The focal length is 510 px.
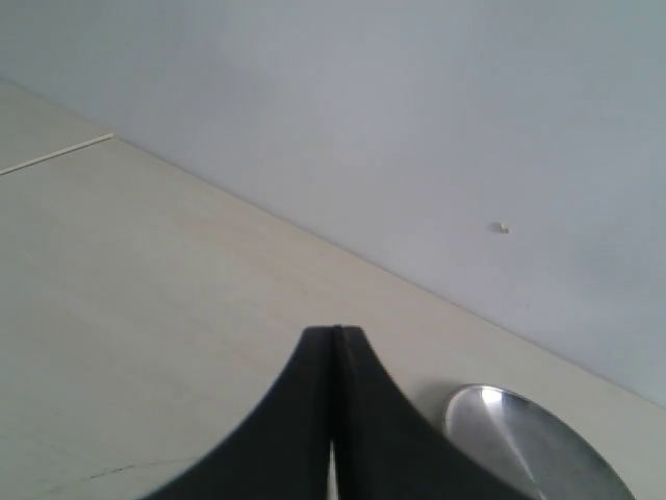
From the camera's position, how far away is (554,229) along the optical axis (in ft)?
2.01

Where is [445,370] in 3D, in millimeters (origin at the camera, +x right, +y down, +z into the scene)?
(124, 155, 556)

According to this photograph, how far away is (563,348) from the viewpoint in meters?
0.68

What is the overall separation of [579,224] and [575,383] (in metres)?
0.21

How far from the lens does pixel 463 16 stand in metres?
0.53

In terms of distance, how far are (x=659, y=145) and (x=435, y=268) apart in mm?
282

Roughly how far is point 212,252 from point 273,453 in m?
0.51

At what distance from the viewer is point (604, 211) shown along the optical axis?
590 millimetres

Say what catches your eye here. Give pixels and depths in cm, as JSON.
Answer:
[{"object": "plate", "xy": [530, 447], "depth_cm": 49.5}]

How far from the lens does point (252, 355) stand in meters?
0.45

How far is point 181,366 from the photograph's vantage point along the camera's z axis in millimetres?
402

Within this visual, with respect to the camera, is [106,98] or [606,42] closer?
[606,42]

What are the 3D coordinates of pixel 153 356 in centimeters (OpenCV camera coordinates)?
(-13.7, 10.0, 39.8)

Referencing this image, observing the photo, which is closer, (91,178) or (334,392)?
(334,392)

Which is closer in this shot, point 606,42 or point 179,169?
point 606,42

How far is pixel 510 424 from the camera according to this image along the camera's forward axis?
50.9cm

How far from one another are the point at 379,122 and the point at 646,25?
0.28 m

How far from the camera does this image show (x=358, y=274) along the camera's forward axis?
662 millimetres
